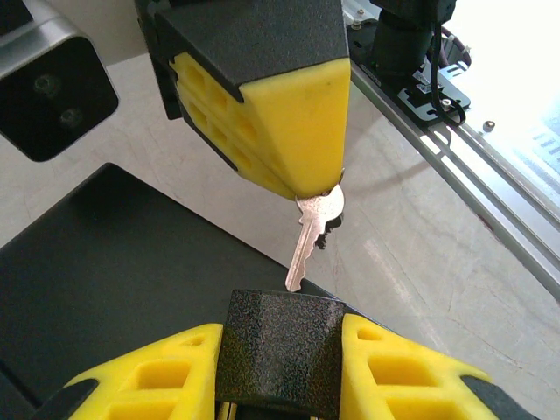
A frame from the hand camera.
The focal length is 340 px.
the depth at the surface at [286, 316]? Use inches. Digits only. 3.3
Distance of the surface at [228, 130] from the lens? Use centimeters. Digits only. 11.5
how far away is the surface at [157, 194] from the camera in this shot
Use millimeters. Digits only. 130
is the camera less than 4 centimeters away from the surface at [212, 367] no
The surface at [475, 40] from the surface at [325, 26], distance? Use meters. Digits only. 0.471
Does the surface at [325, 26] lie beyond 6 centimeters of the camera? yes
